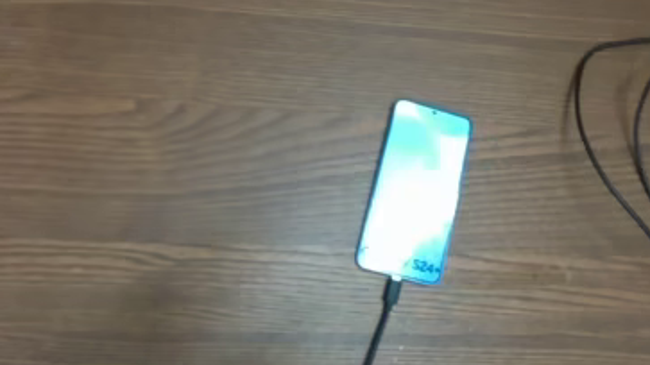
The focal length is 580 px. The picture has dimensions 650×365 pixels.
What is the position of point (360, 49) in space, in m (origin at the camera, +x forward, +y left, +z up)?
(0.545, -0.034, 0.123)

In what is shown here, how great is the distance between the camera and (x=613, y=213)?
1.770 ft

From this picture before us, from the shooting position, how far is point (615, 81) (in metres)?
0.570

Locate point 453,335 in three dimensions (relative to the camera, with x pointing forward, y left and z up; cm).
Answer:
(49.8, -11.3, -13.4)

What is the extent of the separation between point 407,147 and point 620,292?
242 millimetres

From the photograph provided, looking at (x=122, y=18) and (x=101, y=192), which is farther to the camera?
(x=122, y=18)

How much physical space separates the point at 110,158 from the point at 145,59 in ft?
0.302

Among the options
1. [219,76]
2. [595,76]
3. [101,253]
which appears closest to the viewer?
[101,253]

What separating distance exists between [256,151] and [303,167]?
0.140 ft

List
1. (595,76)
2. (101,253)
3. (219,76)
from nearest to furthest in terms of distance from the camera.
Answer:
(101,253) < (219,76) < (595,76)

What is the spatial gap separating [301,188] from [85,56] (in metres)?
0.217

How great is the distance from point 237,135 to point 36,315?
0.707 ft

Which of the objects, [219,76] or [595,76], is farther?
[595,76]

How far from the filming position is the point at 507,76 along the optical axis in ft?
1.827

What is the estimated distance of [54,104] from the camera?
501 millimetres

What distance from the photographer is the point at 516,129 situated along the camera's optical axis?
21.51 inches

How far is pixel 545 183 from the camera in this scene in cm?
53.8

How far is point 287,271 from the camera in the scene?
1.618 ft

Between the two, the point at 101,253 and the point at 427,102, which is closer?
the point at 101,253

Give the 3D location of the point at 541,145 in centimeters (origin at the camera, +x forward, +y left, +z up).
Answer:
(54.6, -20.7, 3.5)

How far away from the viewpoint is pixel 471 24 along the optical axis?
564 millimetres

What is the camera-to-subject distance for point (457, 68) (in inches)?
21.74

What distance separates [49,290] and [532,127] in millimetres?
446
